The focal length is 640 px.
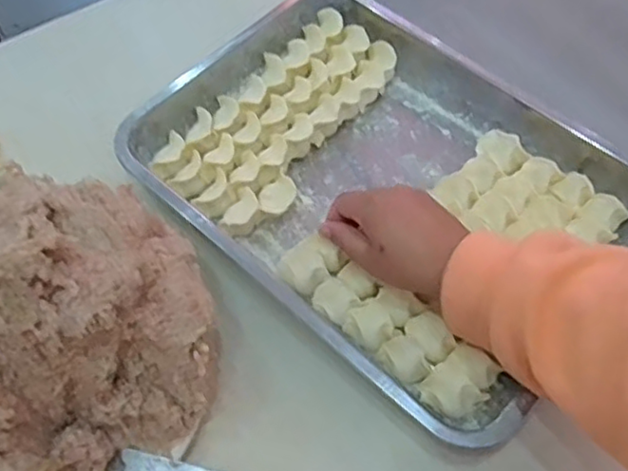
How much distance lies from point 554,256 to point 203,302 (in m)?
0.23

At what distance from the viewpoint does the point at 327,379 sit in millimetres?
489

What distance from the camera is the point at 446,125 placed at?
61.2 centimetres

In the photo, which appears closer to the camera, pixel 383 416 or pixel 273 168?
pixel 383 416

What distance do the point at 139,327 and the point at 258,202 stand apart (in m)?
0.16

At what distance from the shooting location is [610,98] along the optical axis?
163.9 centimetres

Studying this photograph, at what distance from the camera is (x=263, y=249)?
21.28 inches

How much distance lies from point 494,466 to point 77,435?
0.29 metres

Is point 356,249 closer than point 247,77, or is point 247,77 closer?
point 356,249

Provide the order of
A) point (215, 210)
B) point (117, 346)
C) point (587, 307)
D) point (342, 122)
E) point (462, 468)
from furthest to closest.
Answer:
point (342, 122) → point (215, 210) → point (462, 468) → point (117, 346) → point (587, 307)

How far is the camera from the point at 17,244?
357 millimetres

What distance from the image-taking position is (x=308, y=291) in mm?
504

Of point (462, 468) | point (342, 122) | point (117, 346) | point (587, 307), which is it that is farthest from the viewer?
point (342, 122)

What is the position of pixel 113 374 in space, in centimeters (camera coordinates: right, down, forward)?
(-13.4, 9.3, 42.2)

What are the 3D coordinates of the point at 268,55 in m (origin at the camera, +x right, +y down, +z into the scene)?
(-0.045, -0.175, 0.617)

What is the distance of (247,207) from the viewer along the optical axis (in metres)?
0.53

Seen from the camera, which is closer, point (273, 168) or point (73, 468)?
point (73, 468)

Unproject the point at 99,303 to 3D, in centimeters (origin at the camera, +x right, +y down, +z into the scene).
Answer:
(-13.2, 4.2, 38.7)

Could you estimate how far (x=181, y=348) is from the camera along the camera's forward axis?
42.3 centimetres

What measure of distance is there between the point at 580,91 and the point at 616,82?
85 millimetres

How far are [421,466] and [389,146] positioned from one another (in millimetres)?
286

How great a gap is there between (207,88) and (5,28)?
1.34m

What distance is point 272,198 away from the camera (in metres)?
0.54
